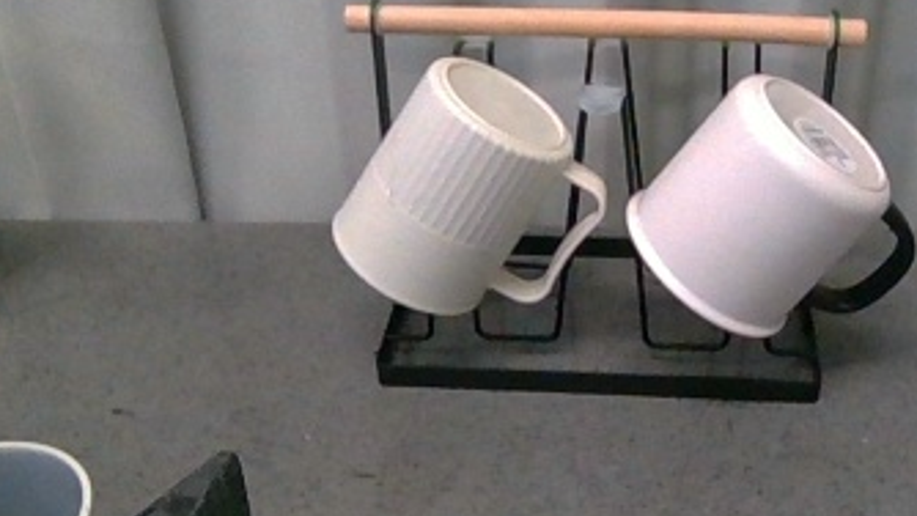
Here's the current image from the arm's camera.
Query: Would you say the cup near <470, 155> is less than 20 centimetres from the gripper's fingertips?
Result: no
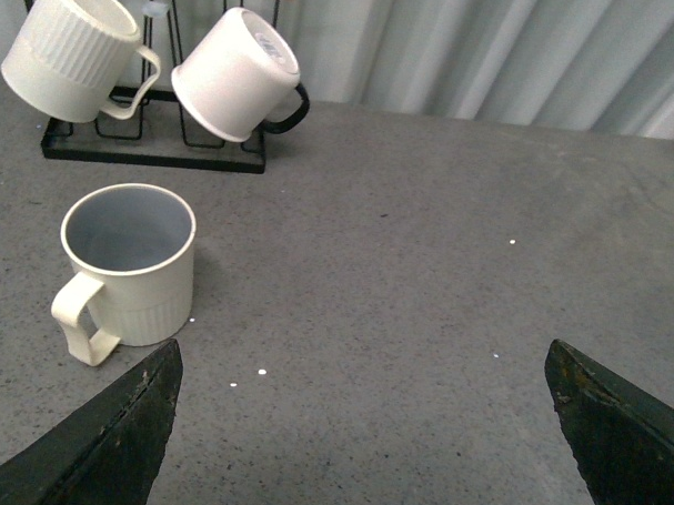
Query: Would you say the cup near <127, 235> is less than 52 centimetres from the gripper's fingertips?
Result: yes
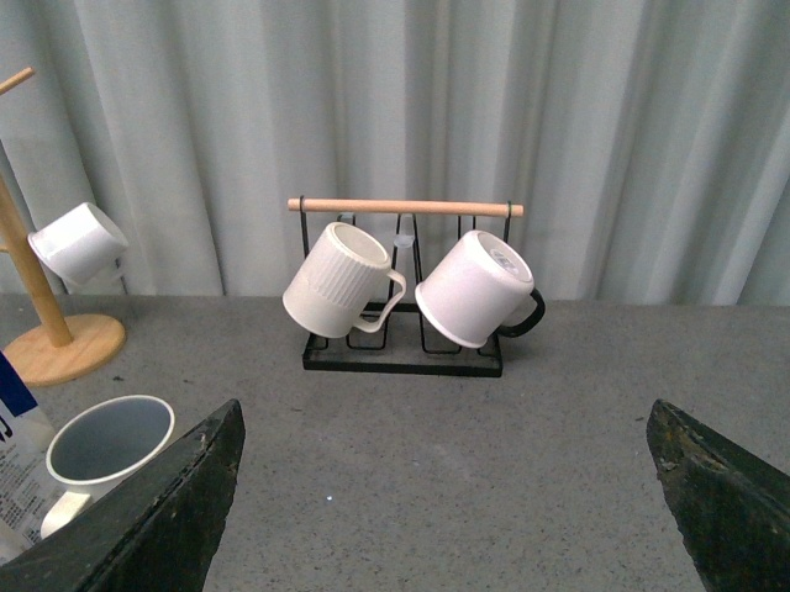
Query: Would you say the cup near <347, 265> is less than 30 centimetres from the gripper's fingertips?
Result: no
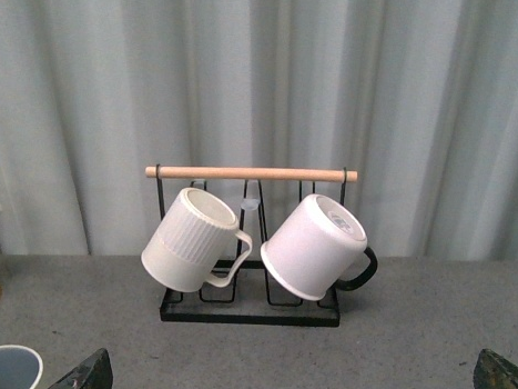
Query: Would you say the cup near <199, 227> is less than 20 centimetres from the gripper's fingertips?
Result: no
